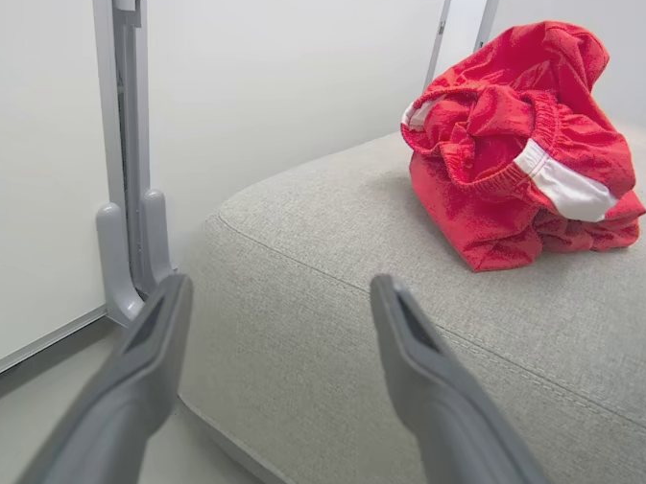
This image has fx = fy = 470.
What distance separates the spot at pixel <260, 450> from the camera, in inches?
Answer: 17.8 in.
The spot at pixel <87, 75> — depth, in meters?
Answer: 0.552 m.
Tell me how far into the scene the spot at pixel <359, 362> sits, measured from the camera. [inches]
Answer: 13.9 in.
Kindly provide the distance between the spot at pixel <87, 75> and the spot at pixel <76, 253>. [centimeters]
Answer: 23.4 cm.
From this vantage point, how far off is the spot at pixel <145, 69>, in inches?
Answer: 24.3 in.
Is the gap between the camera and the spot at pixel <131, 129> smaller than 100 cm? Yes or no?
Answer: Yes.
